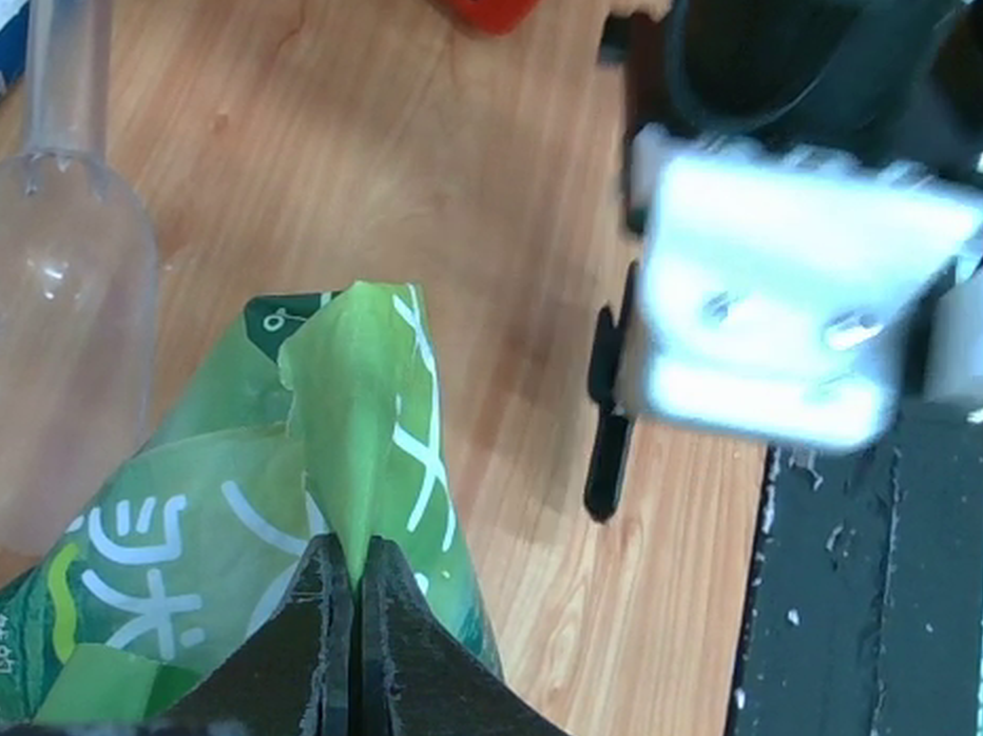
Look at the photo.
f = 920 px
side offset the pouch @ [298, 465] = 0.4 inches left.
